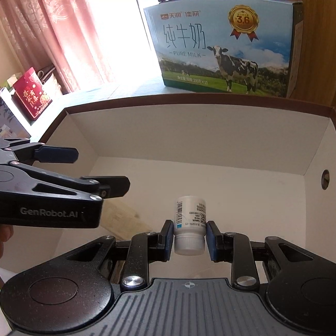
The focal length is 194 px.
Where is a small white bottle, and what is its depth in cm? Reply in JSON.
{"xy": [190, 221], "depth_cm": 13.1}
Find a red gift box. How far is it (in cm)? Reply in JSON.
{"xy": [32, 95], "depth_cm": 45.6}
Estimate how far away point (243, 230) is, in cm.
21.6
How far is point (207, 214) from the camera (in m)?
0.24
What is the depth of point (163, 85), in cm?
43.1
